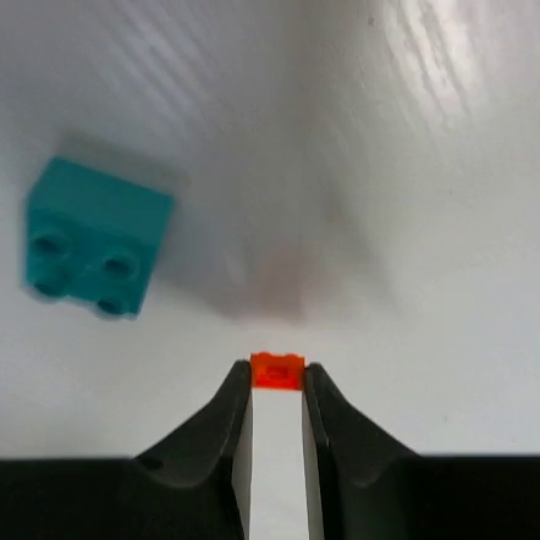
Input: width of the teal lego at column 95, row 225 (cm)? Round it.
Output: about 3 cm
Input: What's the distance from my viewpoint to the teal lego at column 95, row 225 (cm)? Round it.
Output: about 11 cm
